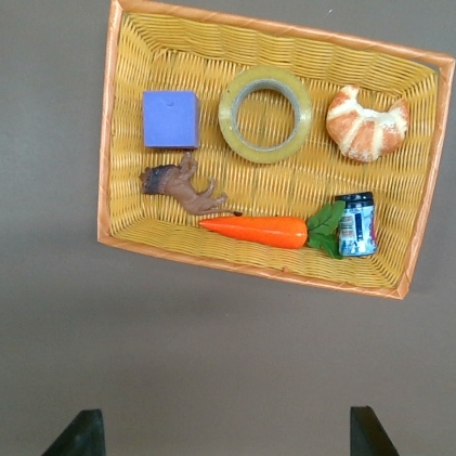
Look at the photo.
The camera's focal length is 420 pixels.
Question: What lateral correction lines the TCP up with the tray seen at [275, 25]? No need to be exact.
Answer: 4 centimetres to the right

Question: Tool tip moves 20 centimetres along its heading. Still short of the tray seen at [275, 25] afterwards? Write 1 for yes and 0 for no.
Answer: 1

